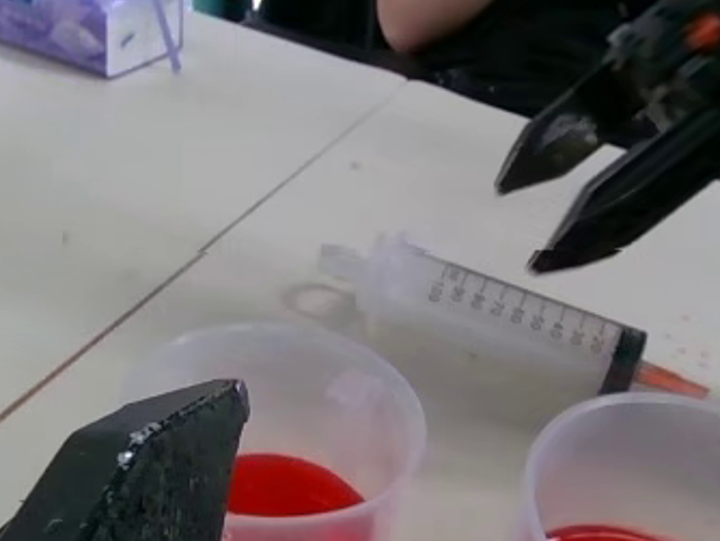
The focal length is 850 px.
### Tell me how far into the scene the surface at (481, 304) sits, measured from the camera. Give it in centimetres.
37.7 cm

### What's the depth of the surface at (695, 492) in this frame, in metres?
0.223 m

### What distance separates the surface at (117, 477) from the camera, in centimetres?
7.1 cm

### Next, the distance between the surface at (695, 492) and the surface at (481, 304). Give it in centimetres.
16.5 cm

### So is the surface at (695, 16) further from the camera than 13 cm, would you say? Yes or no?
yes

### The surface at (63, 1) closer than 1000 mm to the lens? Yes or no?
yes

